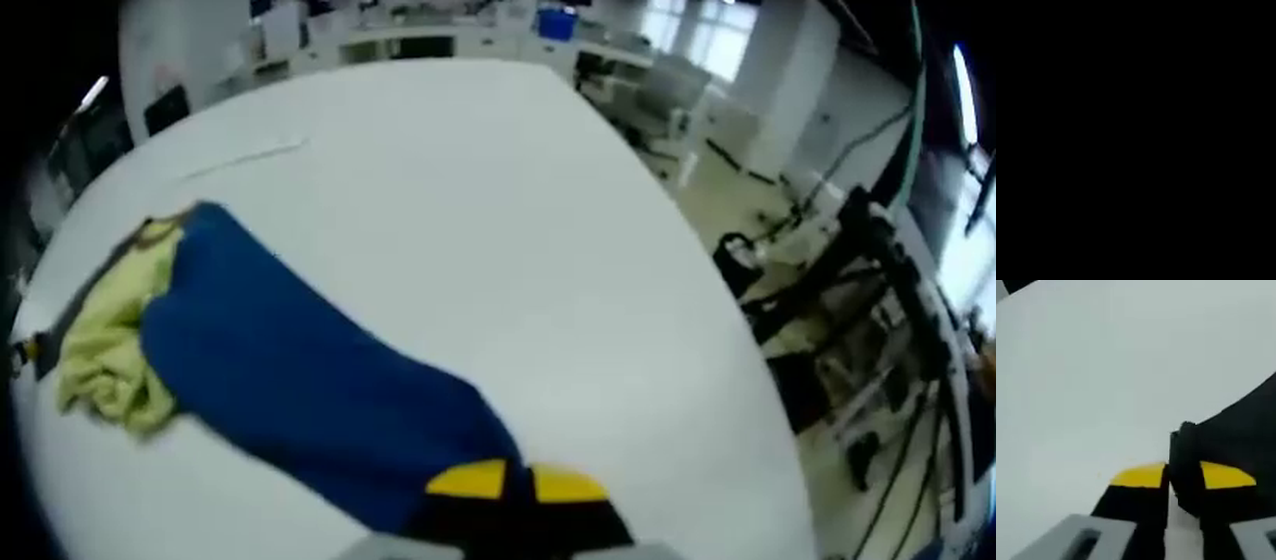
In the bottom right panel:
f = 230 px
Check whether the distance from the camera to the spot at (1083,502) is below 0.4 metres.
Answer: Yes.
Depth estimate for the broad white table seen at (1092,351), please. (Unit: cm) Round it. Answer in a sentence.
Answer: The distance from the camera to the broad white table seen at (1092,351) is 29 centimetres.
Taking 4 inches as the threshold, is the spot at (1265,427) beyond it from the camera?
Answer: Yes.
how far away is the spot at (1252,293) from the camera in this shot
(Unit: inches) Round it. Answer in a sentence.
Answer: The range from the camera to the spot at (1252,293) is 10 inches.
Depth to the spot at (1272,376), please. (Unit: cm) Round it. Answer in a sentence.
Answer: The spot at (1272,376) lies at roughly 16 centimetres from the camera.
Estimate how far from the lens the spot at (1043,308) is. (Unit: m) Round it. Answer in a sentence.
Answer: In this image, the depth of the spot at (1043,308) is roughly 0.52 metres.
